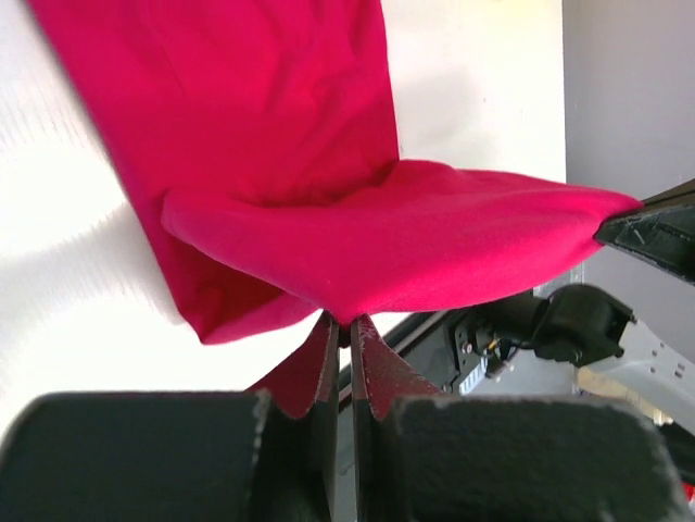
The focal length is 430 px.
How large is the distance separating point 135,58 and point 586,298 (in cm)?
47.7

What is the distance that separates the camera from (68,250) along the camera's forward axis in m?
0.233

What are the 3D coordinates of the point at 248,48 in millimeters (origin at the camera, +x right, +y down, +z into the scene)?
(-64, -140, 274)

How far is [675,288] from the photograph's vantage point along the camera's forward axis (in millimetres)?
686

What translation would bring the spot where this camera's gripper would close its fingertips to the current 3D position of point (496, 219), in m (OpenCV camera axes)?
(0.082, -0.042, 0.079)

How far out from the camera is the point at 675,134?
60.0 cm

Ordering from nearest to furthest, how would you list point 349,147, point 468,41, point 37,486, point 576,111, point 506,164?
1. point 37,486
2. point 349,147
3. point 468,41
4. point 506,164
5. point 576,111

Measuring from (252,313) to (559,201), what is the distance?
0.669 ft

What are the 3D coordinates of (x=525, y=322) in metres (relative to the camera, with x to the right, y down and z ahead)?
(0.215, 0.070, 0.510)

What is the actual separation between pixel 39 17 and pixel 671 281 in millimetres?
847

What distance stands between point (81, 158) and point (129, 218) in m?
0.040

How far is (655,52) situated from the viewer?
575mm

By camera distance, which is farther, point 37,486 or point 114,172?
point 114,172

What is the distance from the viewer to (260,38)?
10.93 inches

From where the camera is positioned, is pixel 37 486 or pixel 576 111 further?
pixel 576 111

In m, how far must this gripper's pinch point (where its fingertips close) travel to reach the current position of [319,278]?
0.015

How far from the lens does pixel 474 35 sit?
1.445 feet

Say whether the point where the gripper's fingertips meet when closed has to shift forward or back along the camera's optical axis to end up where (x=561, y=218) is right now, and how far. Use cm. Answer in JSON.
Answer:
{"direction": "forward", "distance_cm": 9.7}

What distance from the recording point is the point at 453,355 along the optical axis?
516mm

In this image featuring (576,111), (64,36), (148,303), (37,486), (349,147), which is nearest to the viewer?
(37,486)

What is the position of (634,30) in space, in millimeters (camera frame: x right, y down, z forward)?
(398, -321, 579)

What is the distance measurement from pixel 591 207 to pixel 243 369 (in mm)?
265

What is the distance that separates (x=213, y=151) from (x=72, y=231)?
0.093 metres

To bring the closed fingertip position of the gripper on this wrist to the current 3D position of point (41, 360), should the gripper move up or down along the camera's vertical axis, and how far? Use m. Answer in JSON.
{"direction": "down", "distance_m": 0.036}

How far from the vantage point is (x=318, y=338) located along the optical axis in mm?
110

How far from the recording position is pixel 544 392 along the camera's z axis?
74.9 centimetres

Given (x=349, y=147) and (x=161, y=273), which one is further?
(x=349, y=147)
